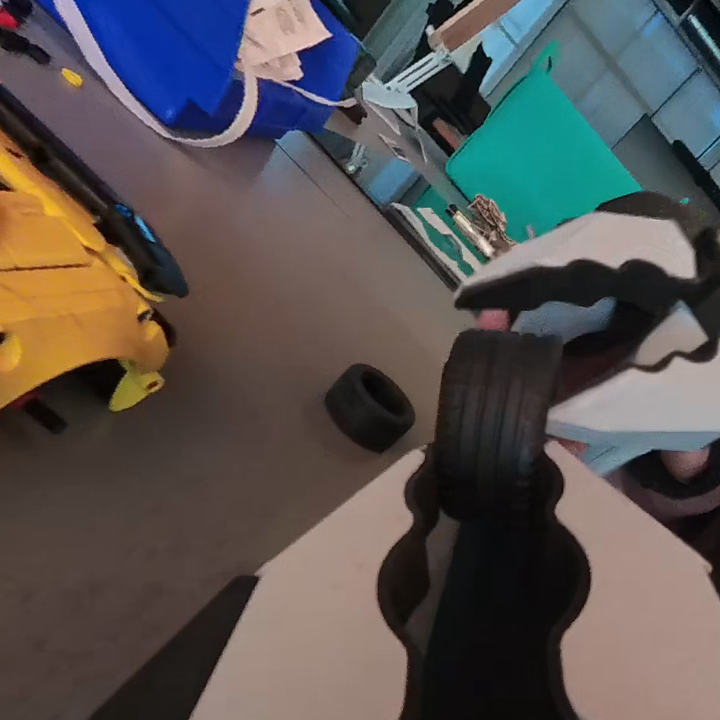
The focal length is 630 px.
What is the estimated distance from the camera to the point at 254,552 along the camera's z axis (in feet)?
0.732

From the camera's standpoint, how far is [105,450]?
0.718 feet

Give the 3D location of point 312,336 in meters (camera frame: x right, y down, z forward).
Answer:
(-0.023, -0.008, 0.388)

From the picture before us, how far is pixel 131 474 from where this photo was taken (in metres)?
0.218

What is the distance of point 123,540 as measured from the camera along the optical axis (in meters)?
0.195

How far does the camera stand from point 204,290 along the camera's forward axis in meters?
0.344

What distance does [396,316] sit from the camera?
0.518 metres

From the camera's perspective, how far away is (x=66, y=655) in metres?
0.158

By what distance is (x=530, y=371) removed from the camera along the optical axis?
12.7 centimetres

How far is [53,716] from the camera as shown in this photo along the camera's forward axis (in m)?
0.144

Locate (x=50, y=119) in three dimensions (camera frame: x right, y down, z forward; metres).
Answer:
(-0.138, -0.103, 0.371)

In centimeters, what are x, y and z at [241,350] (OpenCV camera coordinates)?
(-5.1, 0.1, 32.2)
